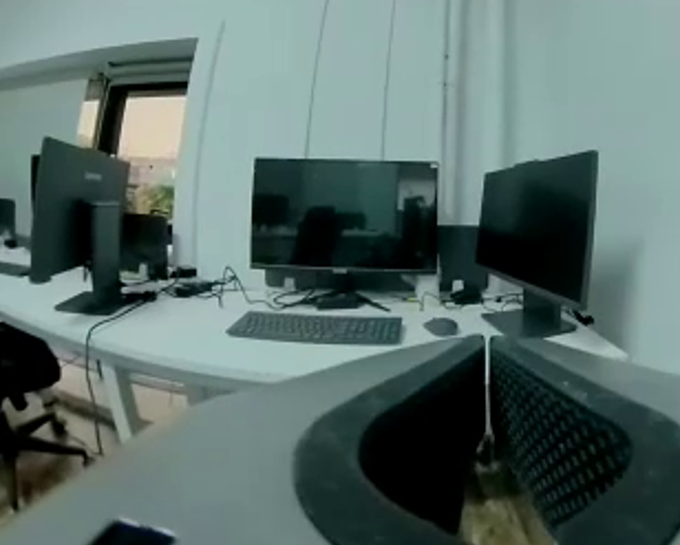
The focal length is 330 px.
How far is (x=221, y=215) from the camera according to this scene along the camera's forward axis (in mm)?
1457

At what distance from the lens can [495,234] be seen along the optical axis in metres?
0.91

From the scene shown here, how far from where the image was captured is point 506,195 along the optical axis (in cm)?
84.4

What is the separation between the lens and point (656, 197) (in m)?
0.54

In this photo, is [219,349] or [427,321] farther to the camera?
[427,321]

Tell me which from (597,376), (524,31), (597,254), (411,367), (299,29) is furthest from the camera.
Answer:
(299,29)

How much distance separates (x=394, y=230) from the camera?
1071 mm

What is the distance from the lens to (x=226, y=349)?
2.662ft

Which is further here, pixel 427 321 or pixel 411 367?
pixel 427 321

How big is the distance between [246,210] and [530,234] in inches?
43.89

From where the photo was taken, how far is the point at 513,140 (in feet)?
3.69

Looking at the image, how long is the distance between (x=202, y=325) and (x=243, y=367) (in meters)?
0.29

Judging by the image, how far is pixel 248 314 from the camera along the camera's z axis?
1004 millimetres

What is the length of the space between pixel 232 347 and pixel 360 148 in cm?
86.0

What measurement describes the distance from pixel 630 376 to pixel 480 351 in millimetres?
47

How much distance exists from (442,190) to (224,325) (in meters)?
0.83

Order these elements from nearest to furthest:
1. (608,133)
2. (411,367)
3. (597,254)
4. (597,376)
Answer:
(597,376) < (411,367) < (608,133) < (597,254)

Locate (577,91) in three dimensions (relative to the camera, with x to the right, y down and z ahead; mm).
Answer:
(780, -604, 815)

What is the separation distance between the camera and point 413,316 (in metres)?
1.00

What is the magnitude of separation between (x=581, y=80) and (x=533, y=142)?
0.35 meters

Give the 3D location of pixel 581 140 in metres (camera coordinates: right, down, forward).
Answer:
(0.776, -0.416, 0.832)

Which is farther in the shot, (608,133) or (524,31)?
(524,31)

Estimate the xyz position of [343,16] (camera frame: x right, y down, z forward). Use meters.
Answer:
(-0.070, -1.083, 1.220)
